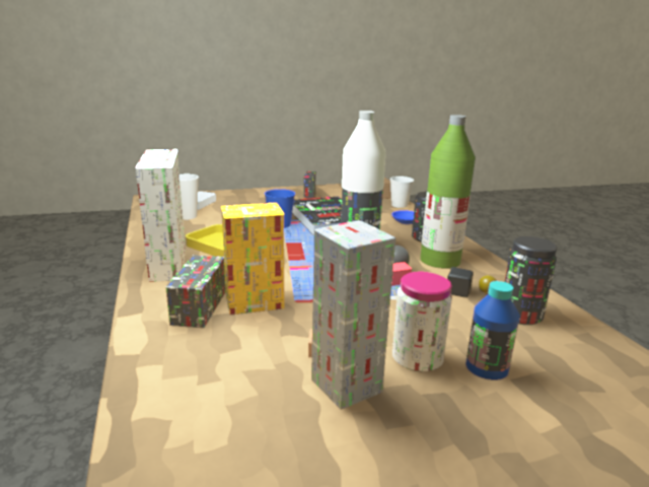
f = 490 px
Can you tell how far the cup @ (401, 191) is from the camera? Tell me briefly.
141.6 cm or so.
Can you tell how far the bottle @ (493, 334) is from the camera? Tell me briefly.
66.4 cm or so.
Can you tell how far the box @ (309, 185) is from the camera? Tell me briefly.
144.3 cm or so.
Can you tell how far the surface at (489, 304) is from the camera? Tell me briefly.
66.8 cm or so.
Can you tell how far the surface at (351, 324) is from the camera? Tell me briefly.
58.3 cm or so.
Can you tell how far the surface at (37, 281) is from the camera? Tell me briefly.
228.9 cm or so.
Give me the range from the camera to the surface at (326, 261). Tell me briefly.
Approximately 58.7 cm.
